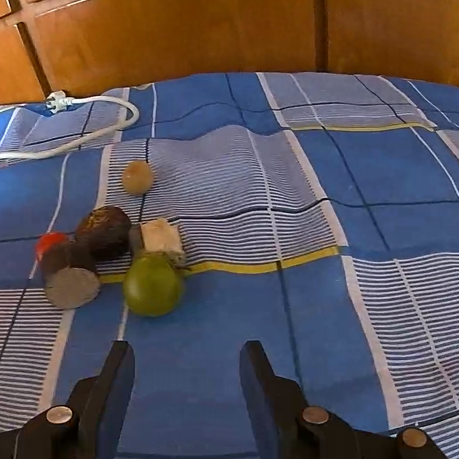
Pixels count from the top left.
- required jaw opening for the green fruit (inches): 1.3
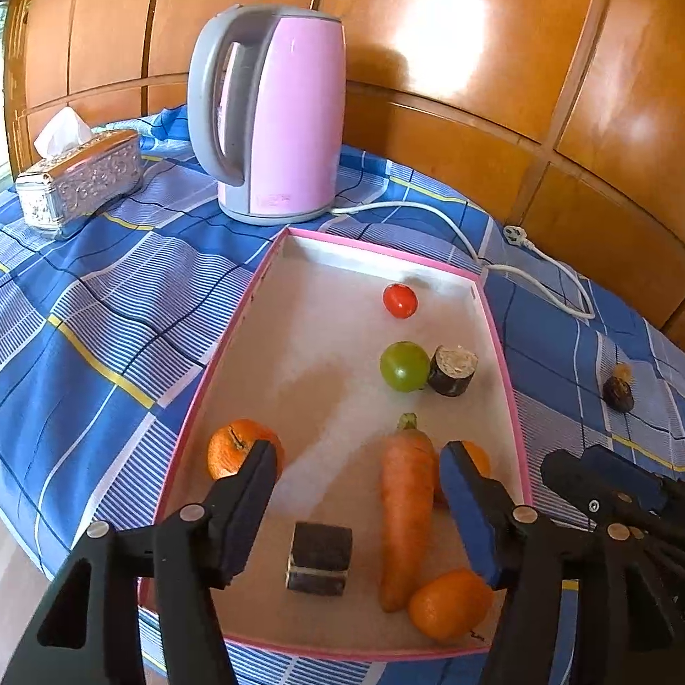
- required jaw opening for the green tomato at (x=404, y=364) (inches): 1.3
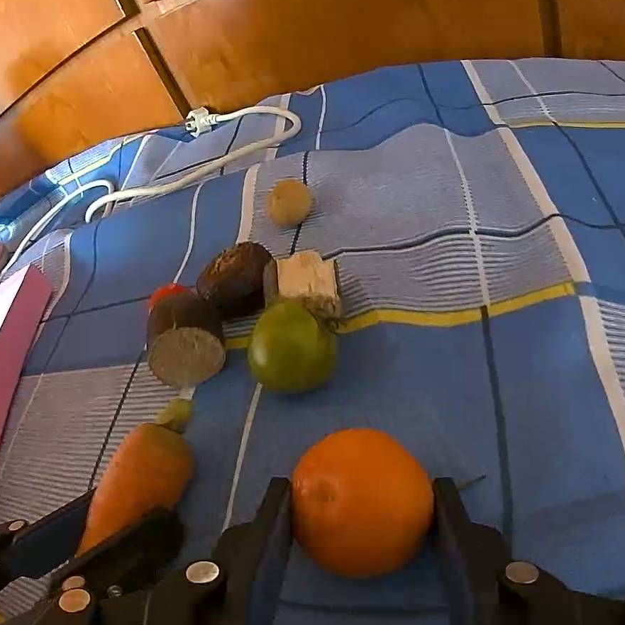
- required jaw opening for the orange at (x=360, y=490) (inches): 1.4
